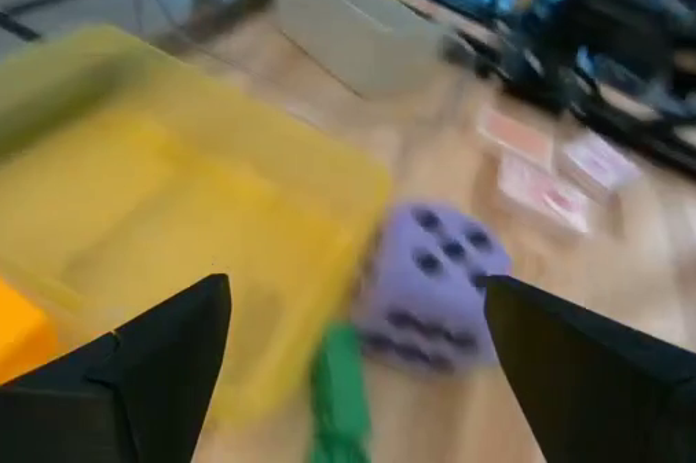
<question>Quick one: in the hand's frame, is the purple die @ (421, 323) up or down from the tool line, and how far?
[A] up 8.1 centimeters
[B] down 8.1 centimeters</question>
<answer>B</answer>
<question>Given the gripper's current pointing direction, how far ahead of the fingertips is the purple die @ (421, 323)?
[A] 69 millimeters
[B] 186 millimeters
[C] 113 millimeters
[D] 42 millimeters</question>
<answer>C</answer>
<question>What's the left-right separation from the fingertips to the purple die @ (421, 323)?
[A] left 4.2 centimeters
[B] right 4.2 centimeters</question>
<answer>B</answer>
